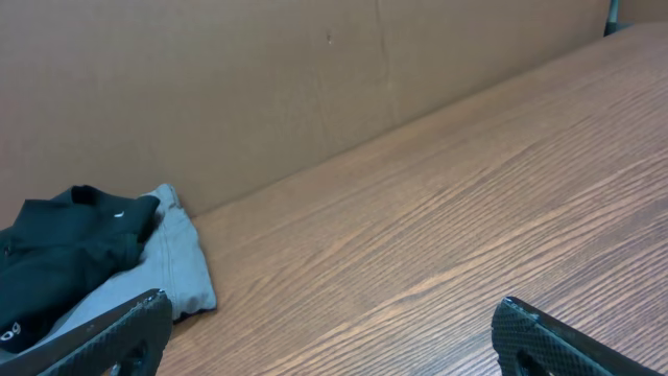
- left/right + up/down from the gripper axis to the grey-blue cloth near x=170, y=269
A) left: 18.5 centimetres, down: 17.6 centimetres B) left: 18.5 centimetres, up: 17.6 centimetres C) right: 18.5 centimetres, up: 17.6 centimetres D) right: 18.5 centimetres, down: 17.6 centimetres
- A
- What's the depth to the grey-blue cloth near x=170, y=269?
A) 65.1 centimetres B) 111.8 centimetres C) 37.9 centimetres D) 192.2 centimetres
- C
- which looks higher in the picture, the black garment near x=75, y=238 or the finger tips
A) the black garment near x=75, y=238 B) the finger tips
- A
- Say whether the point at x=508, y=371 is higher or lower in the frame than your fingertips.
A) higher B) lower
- B
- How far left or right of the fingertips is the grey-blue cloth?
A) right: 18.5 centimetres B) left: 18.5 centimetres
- B
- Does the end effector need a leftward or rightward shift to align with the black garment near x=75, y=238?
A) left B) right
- A
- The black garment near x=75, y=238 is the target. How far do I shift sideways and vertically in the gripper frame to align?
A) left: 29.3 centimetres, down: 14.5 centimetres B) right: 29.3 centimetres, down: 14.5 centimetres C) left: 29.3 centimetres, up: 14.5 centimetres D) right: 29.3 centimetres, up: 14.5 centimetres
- A
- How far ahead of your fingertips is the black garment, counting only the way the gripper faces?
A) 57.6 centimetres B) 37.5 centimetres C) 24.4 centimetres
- C
